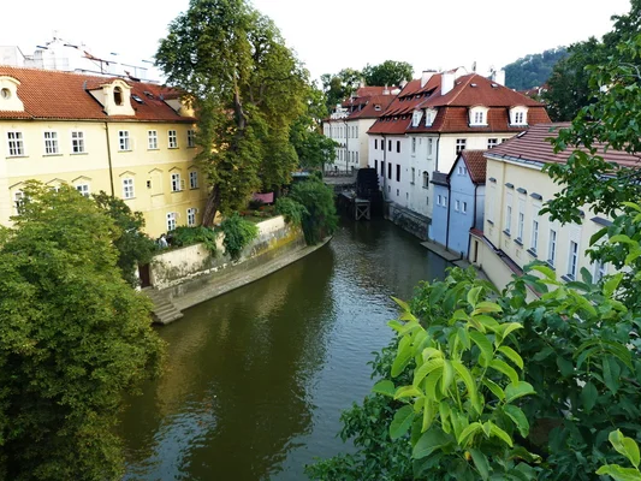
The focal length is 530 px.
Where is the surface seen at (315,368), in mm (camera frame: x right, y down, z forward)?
(-143, 3784, 15594)

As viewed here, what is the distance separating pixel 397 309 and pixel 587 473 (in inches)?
671

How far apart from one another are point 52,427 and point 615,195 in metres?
9.19

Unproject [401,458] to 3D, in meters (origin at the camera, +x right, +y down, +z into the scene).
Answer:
(0.68, 1.85, 4.50)

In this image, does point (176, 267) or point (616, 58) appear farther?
point (176, 267)

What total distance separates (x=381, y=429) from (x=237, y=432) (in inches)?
306

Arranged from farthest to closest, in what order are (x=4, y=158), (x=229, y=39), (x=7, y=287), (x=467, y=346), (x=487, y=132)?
1. (x=487, y=132)
2. (x=229, y=39)
3. (x=4, y=158)
4. (x=7, y=287)
5. (x=467, y=346)

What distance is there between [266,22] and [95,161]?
399 inches

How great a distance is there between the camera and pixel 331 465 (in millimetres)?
5573

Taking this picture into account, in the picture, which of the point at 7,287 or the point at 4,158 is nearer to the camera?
the point at 7,287

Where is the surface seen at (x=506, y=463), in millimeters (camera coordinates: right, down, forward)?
(840, 1006, 2392)

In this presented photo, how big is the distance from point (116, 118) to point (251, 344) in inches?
471

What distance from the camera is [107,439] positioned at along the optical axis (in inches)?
373

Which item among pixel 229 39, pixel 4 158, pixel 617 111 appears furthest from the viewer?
pixel 229 39

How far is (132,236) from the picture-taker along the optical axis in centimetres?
1837

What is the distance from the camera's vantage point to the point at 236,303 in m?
21.6

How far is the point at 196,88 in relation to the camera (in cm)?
2319

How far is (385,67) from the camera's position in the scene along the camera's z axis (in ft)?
211

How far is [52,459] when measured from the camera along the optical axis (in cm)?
884

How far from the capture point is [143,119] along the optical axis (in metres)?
23.7

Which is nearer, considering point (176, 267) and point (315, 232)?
point (176, 267)

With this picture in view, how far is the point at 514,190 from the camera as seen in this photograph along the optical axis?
18.4 metres

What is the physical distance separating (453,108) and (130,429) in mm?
25517
